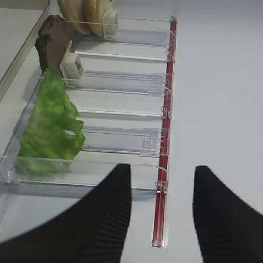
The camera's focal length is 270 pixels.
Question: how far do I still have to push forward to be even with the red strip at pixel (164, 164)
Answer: roughly 17.2 centimeters

